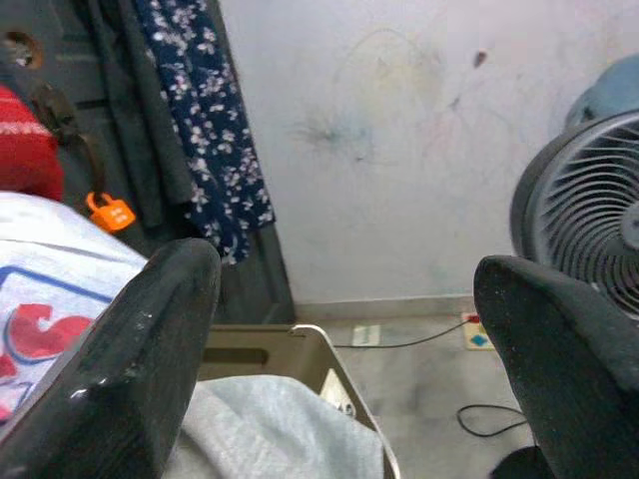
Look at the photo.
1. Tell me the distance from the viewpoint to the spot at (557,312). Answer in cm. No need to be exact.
about 7 centimeters
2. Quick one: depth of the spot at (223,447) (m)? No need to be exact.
about 0.22 meters
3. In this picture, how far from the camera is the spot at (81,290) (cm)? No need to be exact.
about 28 centimeters
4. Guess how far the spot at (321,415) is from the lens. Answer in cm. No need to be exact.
about 27 centimeters
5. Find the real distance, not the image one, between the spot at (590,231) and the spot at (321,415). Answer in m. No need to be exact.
about 0.41 meters
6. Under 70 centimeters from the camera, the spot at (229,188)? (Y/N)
N
